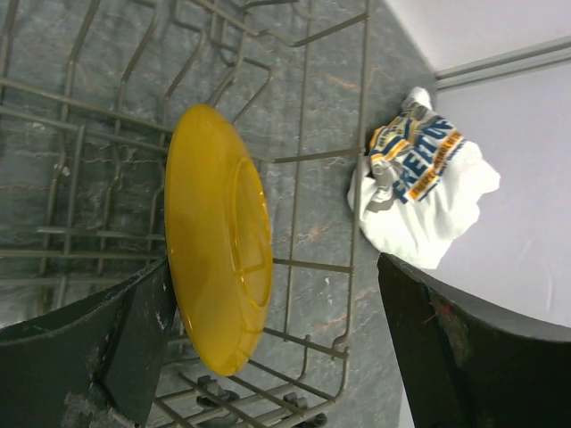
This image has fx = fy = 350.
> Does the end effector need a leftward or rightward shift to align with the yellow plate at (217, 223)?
left
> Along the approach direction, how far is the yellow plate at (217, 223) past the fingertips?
0.009 m
